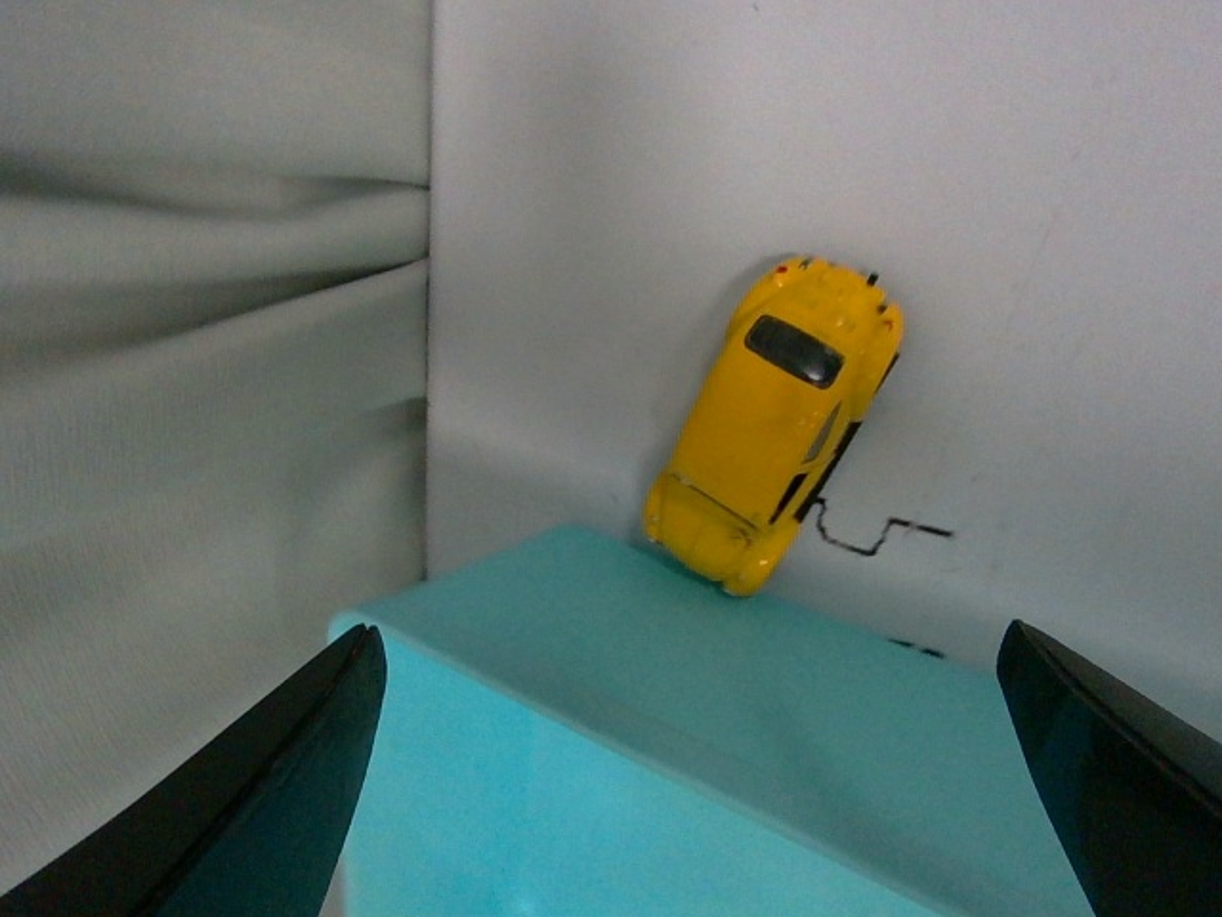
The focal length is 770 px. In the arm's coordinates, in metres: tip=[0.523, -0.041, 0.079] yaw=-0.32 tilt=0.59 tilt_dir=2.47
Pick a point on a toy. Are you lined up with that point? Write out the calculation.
Toy: pixel (776, 421)
Going straight down, the gripper lands at: (911, 406)
Error right in the picture: about -0.028 m
Error up in the picture: about 0.000 m
Picture right, in the arm's axes = (cos(yaw), sin(yaw)) = (cos(-0.32), sin(-0.32)) = (0.949, -0.315)
Picture up, in the arm's axes = (-sin(yaw), cos(yaw)) = (0.315, 0.949)
Move = error right * picture right + error up * picture up = -0.028 * (0.949, -0.315) + 0.000 * (0.315, 0.949) = (-0.027, 0.009) m
New position = tip + move = (0.523, -0.041) + (-0.027, 0.009) = (0.496, -0.032) m
Length of the move = sqrt((-0.027)^2 + 0.009^2) = 0.028 m
Lined up (within 0.02 m)? 0.028 >= 0.02, so no
